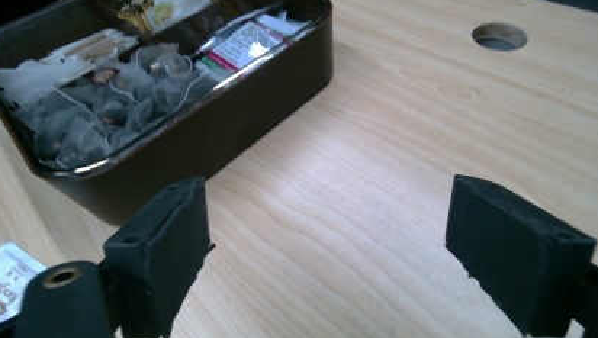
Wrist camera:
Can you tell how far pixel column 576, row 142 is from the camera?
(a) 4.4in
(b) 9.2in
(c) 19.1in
b
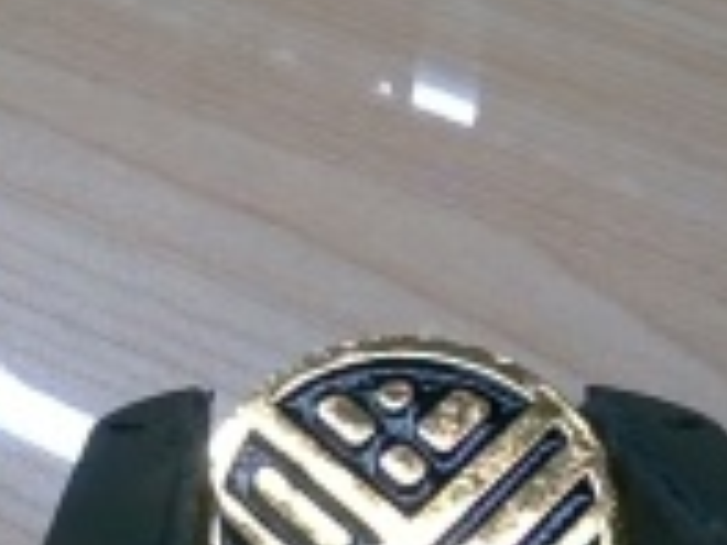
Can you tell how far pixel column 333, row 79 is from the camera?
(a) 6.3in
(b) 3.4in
a
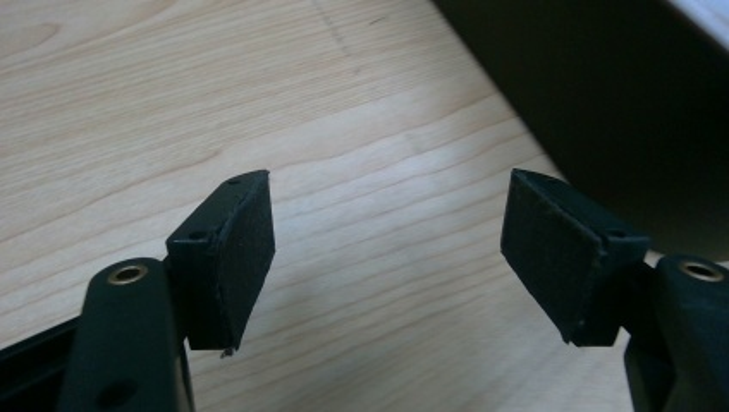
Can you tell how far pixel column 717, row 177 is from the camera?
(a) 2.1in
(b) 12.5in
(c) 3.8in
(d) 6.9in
c
